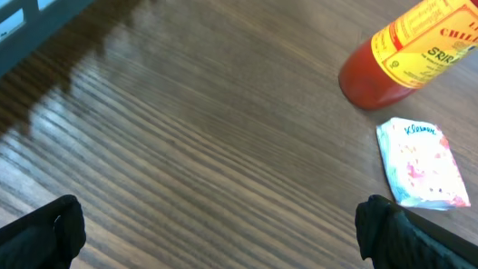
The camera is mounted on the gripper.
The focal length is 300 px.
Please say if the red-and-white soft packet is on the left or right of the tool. right
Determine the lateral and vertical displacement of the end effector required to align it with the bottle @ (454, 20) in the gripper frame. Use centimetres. right by 15.5 centimetres, up by 3.8 centimetres
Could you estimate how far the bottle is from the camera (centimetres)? 19.6 centimetres
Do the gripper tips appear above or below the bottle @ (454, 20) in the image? below
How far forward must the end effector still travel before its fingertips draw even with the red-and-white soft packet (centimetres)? 11.2 centimetres
